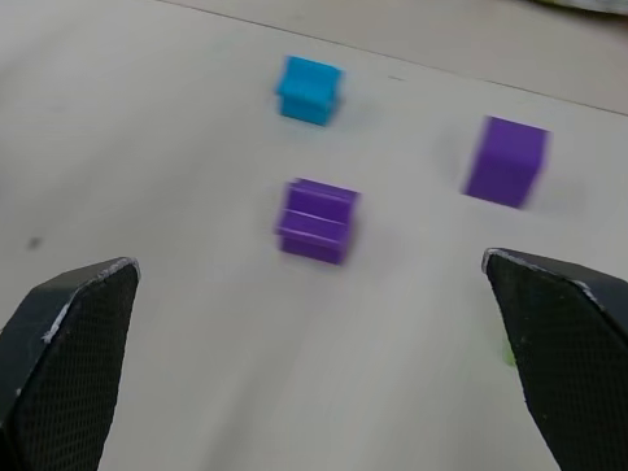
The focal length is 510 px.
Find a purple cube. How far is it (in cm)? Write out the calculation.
Pixel: (513, 148)
Opposite edges: (496, 202), (520, 125)
Apparent size = sqrt((520 - 496)^2 + (202 - 125)^2) = 81 px
Physical size ≈ 3.6 cm
Distance from the camera = focal length * physical size / apparent size = 510 * 3.6 / 81 = 22.7 cm
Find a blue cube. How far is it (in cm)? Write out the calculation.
Pixel: (308, 90)
Opposite edges: (301, 120), (316, 62)
Apparent size = sqrt((316 - 301)^2 + (120 - 62)^2) = 60 px
Physical size ≈ 3.2 cm
Distance from the camera = focal length * physical size / apparent size = 510 * 3.2 / 60 = 27.2 cm
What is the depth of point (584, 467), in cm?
7.2
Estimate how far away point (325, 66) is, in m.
0.28
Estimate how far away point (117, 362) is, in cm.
8.9
